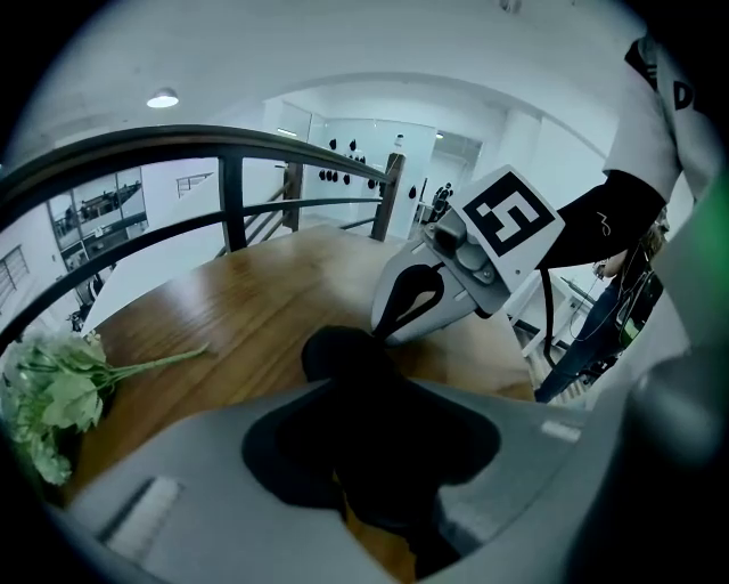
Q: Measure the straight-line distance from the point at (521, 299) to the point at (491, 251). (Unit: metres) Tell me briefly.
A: ~2.18 metres
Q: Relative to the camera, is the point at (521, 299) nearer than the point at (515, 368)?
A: No
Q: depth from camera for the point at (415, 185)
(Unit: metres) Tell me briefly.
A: Close to 3.21 metres.
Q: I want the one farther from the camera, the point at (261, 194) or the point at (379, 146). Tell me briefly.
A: The point at (379, 146) is further.
